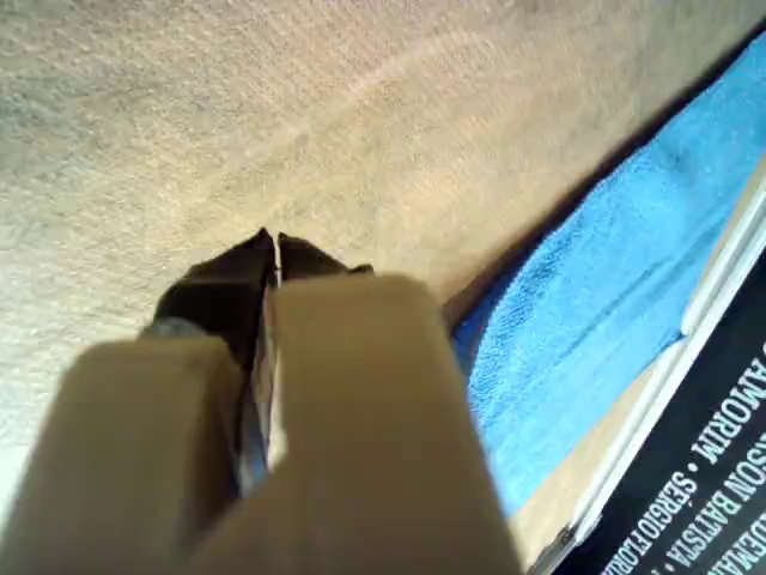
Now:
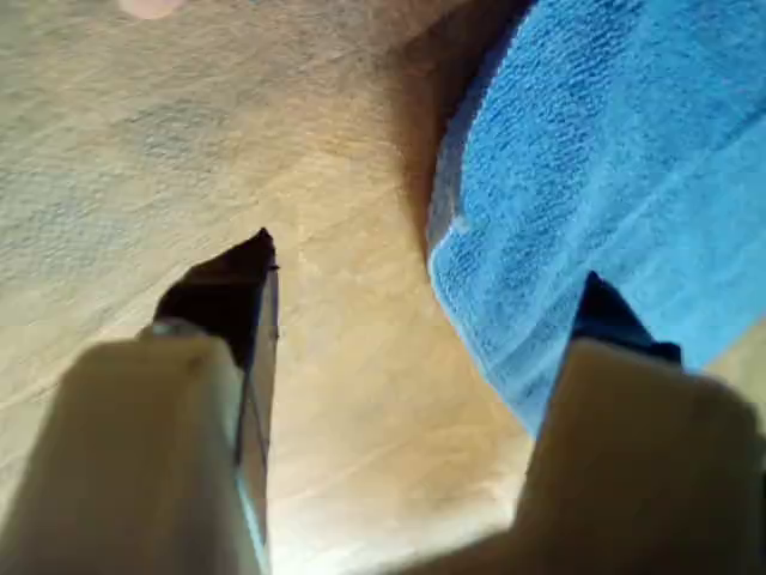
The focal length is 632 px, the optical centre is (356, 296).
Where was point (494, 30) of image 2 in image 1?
[466, 306]
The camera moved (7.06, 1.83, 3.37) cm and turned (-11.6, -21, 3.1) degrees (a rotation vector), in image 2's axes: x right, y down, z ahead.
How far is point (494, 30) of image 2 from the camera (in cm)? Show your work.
Same point in image 1: (466, 306)
Lens distortion: small
Without the rotation = (466, 306) rotated by (11.6, 21, -3.1) degrees = (737, 153)
Shift in x = 737 − 494 = 243 px
Pixels from centre = 737 − 356 = 381 px
Depth = (focal length × move right − pixels from centre × move ahead) / shift = (632 × 7.06 − 381 × 3.37) / 243 = (4461.92 − 1283.97) / 243 = 3177.95 / 243 = 13.1 cm
